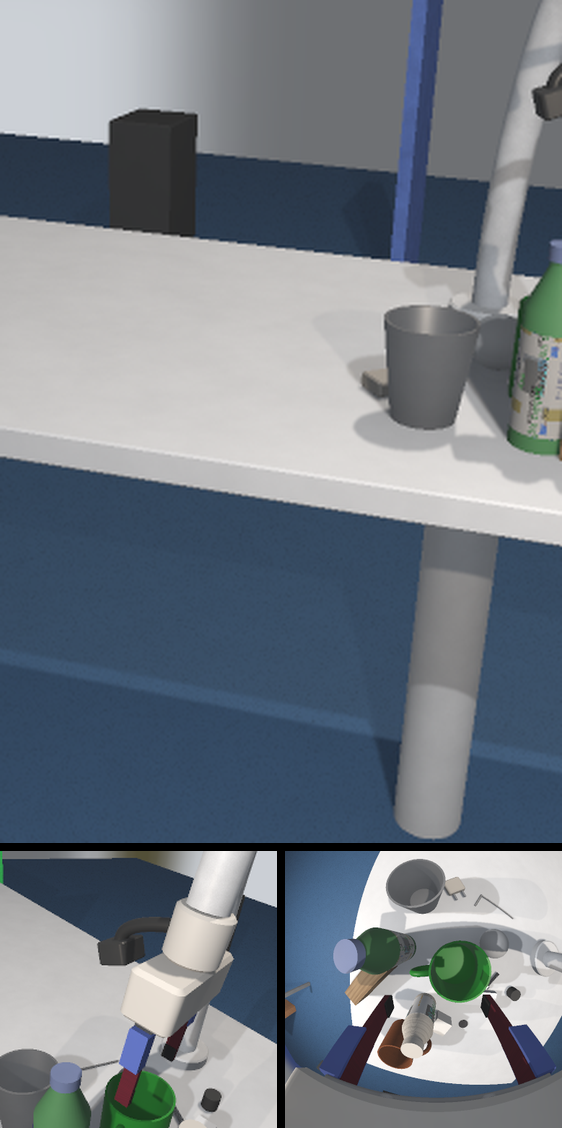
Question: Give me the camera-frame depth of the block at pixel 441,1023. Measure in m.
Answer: 0.267

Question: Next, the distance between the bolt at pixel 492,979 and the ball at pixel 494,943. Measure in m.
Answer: 0.090

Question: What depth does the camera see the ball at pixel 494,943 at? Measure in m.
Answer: 0.183

